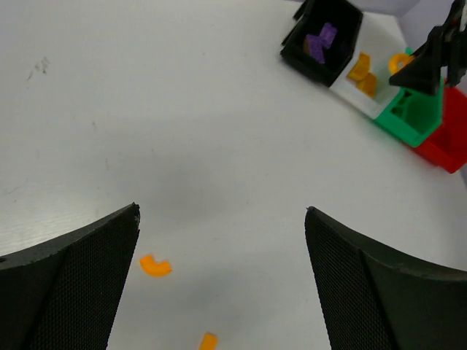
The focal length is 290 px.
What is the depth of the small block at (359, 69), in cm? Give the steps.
Real size ≈ 5.6 cm
Opposite edges: (354, 79), (368, 55)
Size in pixels = √((368 − 354)² + (79 − 55)²) = 28 px
Depth = focal length × real size / size in pixels = 290 × 5.6 / 28 = 58.0 cm
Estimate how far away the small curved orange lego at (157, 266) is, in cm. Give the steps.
Real size ≈ 4.3 cm
Opposite edges: (139, 261), (170, 271)
Size in pixels = √((170 − 139)² + (271 − 261)²) = 33 px
Depth = focal length × real size / size in pixels = 290 × 4.3 / 33 = 37.8 cm
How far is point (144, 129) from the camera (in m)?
0.418
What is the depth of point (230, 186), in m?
0.448
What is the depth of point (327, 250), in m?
0.111
